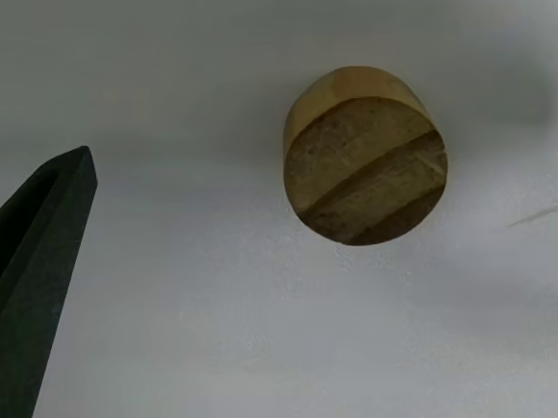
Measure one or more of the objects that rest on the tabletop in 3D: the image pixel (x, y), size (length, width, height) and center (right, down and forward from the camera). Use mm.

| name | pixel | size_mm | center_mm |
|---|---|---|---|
| wooden cylinder | [366, 161] | [32, 30, 23] | [16, -13, 129] |

